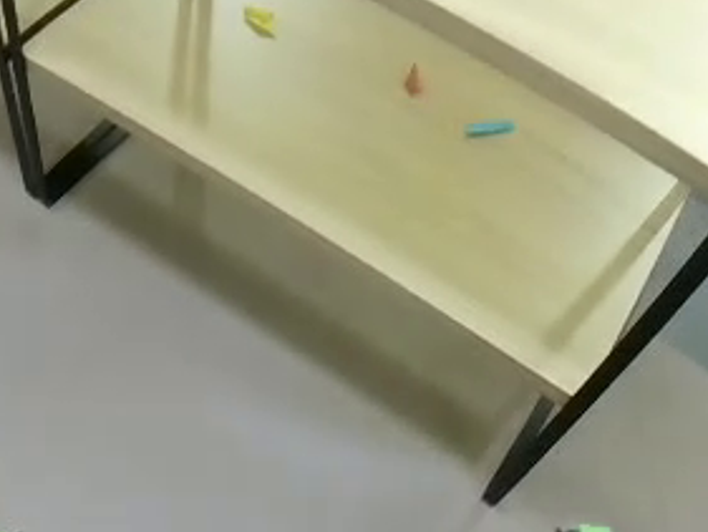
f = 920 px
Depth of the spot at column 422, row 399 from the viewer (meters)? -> 0.609 meters.
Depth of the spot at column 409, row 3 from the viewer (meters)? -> 0.336 meters.
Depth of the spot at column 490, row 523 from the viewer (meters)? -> 0.559 meters.
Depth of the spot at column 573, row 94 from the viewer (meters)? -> 0.322 meters.
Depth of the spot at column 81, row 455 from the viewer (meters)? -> 0.569 meters.
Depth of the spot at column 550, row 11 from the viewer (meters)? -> 0.339 meters.
